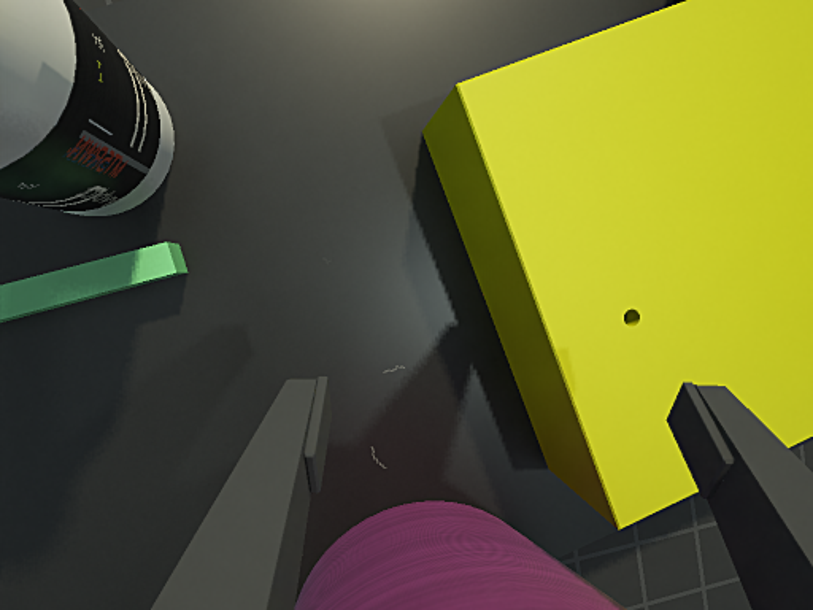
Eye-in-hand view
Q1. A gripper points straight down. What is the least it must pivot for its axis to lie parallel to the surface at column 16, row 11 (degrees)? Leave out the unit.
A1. 24

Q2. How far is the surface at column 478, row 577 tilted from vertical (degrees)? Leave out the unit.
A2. 10

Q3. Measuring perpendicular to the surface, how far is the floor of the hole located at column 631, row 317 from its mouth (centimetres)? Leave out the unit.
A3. 0.6

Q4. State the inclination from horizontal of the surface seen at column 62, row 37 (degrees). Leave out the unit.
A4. 90

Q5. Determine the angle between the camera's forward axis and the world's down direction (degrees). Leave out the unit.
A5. 9

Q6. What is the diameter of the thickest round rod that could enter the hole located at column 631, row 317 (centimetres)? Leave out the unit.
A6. 0.4

